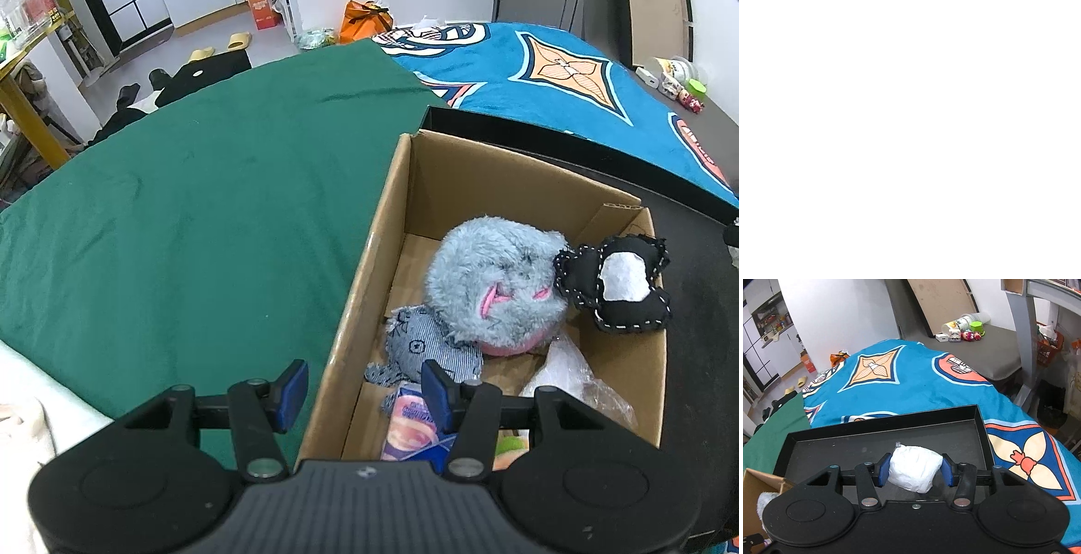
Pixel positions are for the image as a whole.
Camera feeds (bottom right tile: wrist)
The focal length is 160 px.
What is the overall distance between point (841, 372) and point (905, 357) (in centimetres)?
22.2

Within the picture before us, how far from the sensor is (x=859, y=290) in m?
0.975

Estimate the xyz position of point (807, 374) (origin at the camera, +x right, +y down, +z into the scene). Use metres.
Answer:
(-1.442, -0.580, 1.661)

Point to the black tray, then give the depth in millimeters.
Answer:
(878, 424), 254 millimeters

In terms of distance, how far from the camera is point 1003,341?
47.0 cm

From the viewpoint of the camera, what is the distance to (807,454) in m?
0.271

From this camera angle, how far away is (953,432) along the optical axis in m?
0.234

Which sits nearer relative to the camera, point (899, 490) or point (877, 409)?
point (899, 490)

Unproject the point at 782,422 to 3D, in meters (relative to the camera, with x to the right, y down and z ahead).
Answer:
(-0.449, 0.014, 0.382)

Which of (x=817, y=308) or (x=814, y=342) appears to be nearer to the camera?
(x=817, y=308)

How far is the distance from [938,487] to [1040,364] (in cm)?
44.3

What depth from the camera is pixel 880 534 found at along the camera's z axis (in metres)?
0.040

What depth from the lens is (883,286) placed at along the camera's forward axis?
1.063m

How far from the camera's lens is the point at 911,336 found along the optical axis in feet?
1.926

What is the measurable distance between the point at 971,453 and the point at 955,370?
0.197 m

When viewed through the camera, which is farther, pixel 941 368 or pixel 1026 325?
pixel 941 368

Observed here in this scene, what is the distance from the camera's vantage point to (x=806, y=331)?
37.47 inches

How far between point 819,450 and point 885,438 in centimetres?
15.0
